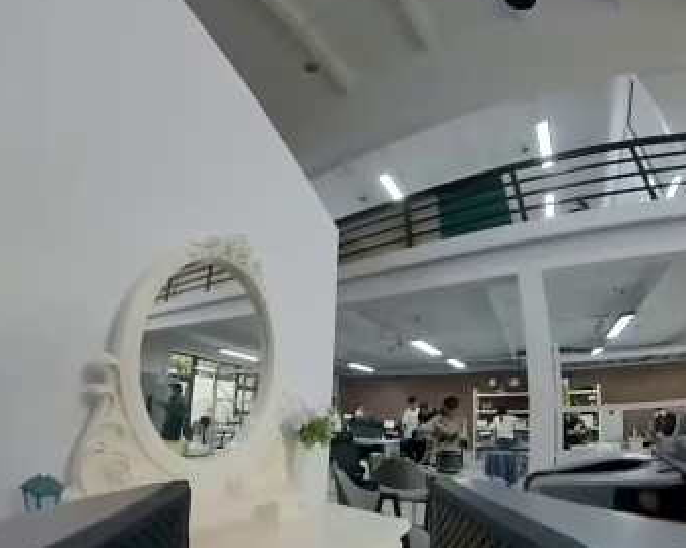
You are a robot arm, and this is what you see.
<question>distance camera the surface at 445,216
Reply in plain English.</question>
<answer>From the lens, the surface at 445,216 is about 3.45 m away.</answer>
<question>distance camera the surface at 532,145
Reply in plain English.</question>
<answer>From the lens, the surface at 532,145 is about 4.70 m away.</answer>
<question>distance camera the surface at 528,189
Reply in plain English.</question>
<answer>From the lens, the surface at 528,189 is about 3.20 m away.</answer>
<question>distance camera the surface at 508,270
Reply in plain English.</question>
<answer>From the lens, the surface at 508,270 is about 2.80 m away.</answer>
<question>distance camera the surface at 57,224
Reply in plain English.</question>
<answer>From the lens, the surface at 57,224 is about 0.55 m away.</answer>
<question>distance camera the surface at 508,299
Reply in plain English.</question>
<answer>From the lens, the surface at 508,299 is about 3.39 m away.</answer>
